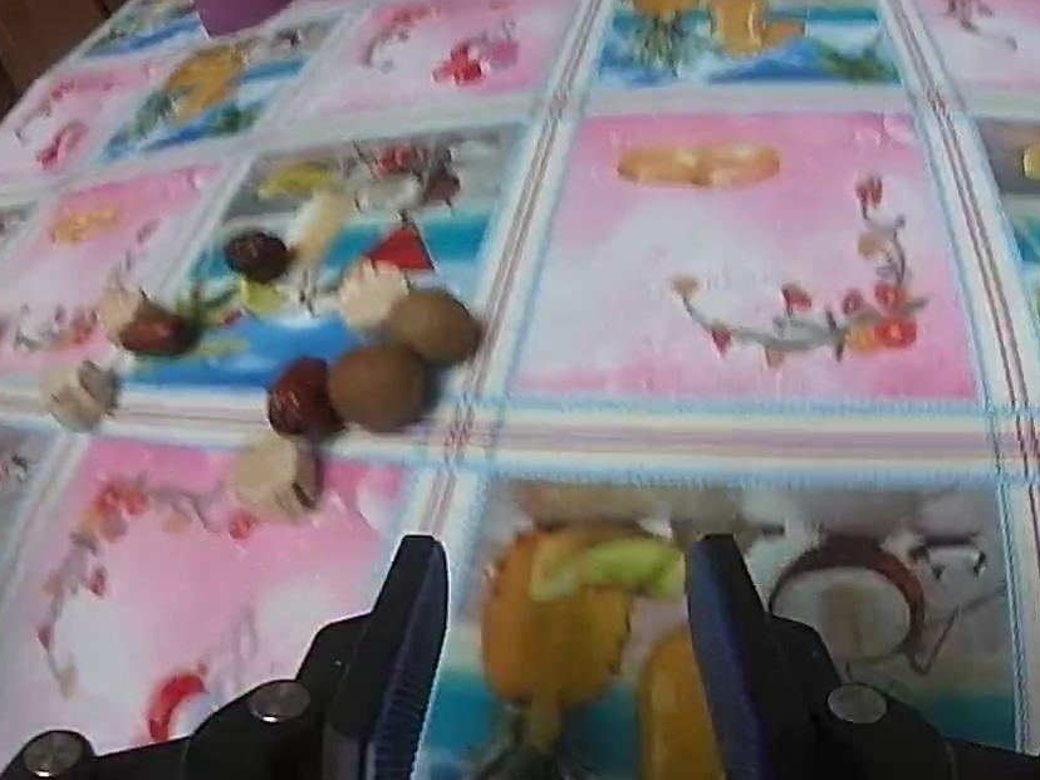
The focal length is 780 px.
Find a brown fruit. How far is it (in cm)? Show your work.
Position in the image: (379, 390)
Endpoints: (328, 387), (430, 387)
Apparent span = 430 - 328 = 102 px
Physical span ≈ 2.8 cm
Distance from the camera = focal length × physical span / apparent span = 780 × 2.8 / 102 = 21.4 cm
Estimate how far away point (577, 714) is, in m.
0.149
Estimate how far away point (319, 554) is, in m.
0.185
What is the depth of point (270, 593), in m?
0.180
